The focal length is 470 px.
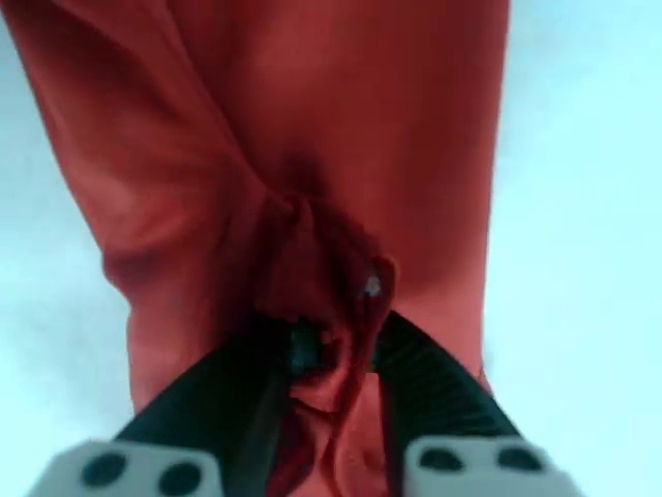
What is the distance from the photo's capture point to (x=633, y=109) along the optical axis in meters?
0.13

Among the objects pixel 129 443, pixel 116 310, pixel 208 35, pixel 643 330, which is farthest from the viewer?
pixel 643 330

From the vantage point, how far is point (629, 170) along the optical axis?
0.14m

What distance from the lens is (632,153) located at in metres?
0.14

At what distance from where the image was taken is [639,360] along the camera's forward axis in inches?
7.03

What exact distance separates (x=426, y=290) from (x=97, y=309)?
8.9 centimetres

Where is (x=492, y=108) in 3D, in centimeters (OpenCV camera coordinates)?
(3.8, -3.5, 11.8)

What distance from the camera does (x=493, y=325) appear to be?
0.506 feet

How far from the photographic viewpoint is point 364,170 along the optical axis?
11.9cm

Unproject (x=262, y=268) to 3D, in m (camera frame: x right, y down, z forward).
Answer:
(-0.020, 0.005, 0.121)

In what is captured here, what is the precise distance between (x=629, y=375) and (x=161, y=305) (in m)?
0.17

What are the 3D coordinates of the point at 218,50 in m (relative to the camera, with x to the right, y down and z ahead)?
(-0.027, -0.043, 0.102)

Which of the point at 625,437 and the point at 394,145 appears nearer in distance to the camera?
the point at 394,145

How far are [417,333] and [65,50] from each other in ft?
0.32

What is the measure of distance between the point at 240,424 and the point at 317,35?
83mm

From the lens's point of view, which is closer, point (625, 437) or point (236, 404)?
point (236, 404)

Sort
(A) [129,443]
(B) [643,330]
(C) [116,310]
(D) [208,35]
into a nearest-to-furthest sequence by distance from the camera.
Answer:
(A) [129,443], (D) [208,35], (C) [116,310], (B) [643,330]

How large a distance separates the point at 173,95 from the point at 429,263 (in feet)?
0.25

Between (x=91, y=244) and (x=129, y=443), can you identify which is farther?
(x=91, y=244)

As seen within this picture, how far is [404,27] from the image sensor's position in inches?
4.19

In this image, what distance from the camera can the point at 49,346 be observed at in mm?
124

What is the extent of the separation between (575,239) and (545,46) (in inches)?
2.37

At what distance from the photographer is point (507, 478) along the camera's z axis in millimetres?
71
